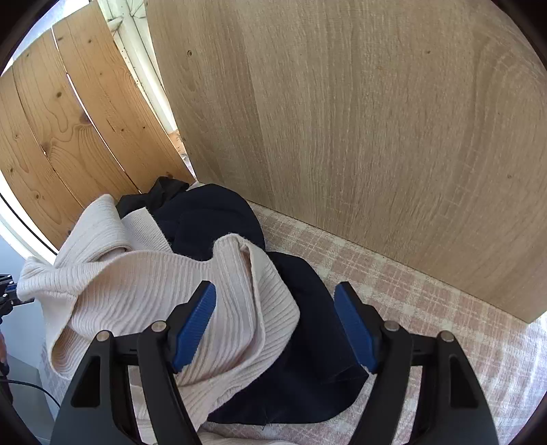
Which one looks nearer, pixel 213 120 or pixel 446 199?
pixel 446 199

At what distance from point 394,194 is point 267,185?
0.17 meters

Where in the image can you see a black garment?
(164, 192)

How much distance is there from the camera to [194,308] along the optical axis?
8.6cm

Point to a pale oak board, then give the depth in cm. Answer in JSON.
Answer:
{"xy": [376, 137], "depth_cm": 15.5}

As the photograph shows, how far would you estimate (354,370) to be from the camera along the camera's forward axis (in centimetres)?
13.8

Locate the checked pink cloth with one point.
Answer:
(444, 325)

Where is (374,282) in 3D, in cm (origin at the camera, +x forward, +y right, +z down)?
(22.4, 12.1, 6.4)

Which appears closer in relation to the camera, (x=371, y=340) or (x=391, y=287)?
(x=371, y=340)

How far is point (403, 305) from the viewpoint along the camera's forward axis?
0.20 metres

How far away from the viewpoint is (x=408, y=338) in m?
0.06

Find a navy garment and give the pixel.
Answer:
(308, 342)

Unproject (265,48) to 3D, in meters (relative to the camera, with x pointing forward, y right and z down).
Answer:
(0.138, -0.007, -0.162)

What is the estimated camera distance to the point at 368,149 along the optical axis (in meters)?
0.17

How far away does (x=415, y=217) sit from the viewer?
182mm

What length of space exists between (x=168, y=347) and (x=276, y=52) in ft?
0.71

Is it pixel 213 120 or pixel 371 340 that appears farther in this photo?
pixel 213 120

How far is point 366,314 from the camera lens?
8.0cm

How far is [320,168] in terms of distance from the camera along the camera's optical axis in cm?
21.6

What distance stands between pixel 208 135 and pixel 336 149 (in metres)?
0.20

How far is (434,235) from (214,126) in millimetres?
316
